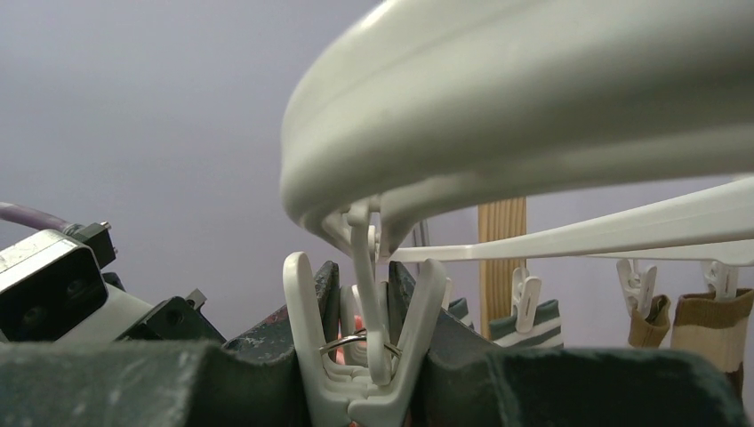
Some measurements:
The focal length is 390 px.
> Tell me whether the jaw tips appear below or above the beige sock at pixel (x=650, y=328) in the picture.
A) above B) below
A
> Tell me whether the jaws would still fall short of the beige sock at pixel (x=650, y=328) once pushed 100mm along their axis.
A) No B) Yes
A
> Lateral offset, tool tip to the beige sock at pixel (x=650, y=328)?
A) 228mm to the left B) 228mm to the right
B
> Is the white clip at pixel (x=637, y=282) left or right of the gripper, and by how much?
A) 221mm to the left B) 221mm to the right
B
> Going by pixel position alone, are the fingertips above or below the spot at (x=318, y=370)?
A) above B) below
A
